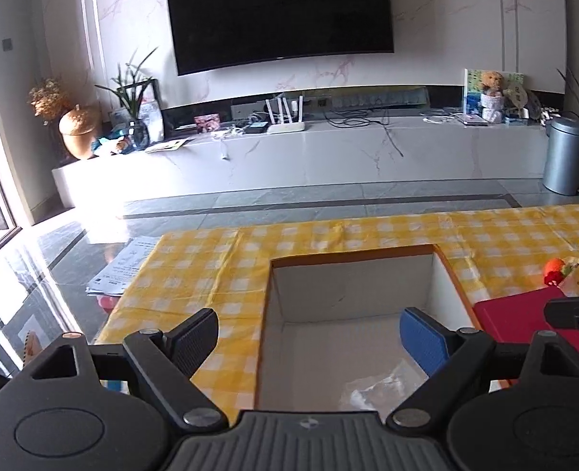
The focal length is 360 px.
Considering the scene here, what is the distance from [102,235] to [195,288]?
57.60 inches

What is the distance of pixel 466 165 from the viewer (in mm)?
1754

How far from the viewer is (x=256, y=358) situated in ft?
1.009

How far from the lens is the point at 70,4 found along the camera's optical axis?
5.468ft

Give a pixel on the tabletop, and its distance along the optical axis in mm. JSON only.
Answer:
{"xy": [221, 257], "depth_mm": 673}

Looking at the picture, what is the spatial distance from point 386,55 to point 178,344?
200.7cm

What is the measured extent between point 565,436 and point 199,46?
206.5 cm

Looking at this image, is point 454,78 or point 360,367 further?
point 454,78

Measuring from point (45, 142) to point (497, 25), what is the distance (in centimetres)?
304.6

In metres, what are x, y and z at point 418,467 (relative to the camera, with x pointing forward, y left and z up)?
(0.046, -0.020, -0.038)

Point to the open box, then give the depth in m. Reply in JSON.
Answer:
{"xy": [354, 286], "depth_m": 0.457}

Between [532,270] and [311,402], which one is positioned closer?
[311,402]

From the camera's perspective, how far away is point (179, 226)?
172.9 centimetres

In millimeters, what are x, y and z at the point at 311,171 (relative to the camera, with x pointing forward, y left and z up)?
(1887, -115, 338)

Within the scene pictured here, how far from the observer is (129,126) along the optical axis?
1.959 m

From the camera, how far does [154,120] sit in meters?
2.016

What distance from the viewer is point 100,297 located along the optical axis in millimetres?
982

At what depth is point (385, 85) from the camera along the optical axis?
184.5cm

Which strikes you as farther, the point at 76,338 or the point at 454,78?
the point at 454,78
